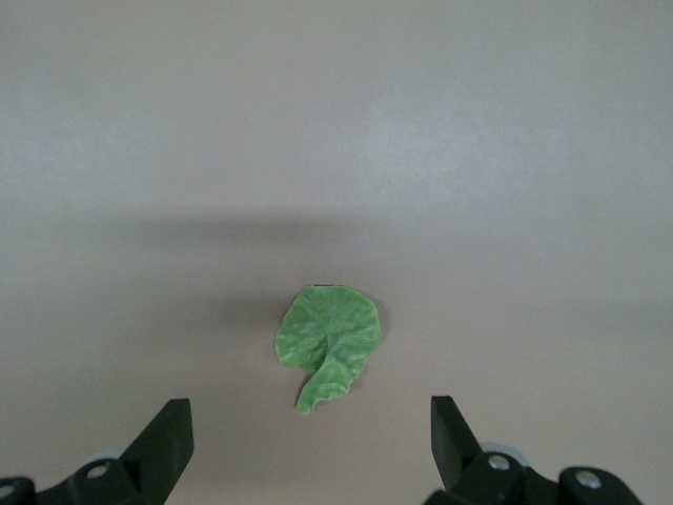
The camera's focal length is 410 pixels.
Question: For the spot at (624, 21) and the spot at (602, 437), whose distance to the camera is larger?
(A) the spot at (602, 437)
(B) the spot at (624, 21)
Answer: A

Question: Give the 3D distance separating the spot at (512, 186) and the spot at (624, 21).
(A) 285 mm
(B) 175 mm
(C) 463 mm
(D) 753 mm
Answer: B

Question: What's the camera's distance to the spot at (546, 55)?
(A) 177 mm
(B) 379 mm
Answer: B

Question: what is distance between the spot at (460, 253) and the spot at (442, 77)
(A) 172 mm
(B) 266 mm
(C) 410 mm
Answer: A

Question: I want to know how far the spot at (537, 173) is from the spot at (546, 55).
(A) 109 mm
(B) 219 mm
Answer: A

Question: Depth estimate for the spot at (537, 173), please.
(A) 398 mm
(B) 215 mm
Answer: A

